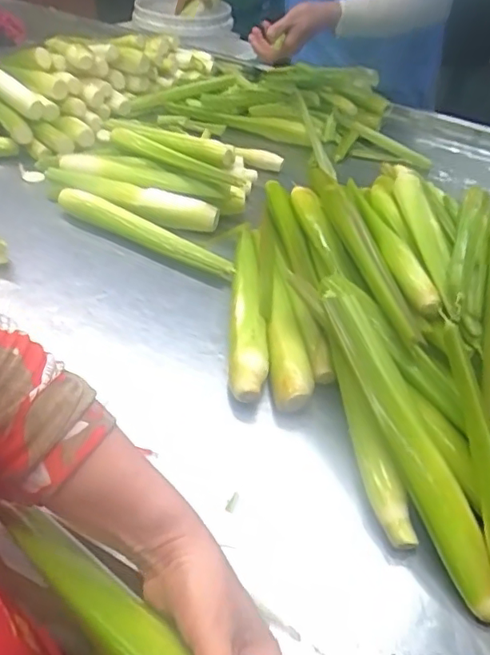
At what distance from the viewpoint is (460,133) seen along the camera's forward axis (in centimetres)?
112.7

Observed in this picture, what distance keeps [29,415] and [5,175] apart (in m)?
0.667

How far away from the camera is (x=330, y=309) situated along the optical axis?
0.553 meters

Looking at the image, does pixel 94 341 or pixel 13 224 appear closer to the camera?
pixel 94 341

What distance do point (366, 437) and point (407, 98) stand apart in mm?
1020

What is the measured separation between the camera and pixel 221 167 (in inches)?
33.04

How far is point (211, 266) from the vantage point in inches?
29.52

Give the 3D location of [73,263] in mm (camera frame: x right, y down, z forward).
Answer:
(-229, -86, 752)

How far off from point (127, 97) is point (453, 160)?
2.246 feet

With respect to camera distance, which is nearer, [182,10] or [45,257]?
[45,257]

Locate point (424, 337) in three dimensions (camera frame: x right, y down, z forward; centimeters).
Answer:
(18.9, 1.0, 58.9)

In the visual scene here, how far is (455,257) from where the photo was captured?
63.5 centimetres

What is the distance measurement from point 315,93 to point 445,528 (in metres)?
0.895

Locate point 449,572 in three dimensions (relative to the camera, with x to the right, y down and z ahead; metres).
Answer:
(0.167, 0.200, 0.462)

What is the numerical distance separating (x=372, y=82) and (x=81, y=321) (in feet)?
2.724

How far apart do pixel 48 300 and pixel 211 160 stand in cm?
31.3

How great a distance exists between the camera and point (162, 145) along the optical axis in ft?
2.873

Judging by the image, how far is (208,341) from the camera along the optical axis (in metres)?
0.662

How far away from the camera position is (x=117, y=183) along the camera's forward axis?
83.0 cm

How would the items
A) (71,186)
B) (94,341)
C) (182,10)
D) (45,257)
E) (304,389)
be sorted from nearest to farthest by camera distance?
(304,389), (94,341), (45,257), (71,186), (182,10)

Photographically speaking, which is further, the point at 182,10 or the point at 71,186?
the point at 182,10

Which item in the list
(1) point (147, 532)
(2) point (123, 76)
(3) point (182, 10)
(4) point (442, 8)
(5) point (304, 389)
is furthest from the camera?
(3) point (182, 10)

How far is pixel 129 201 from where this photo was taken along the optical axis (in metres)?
0.838
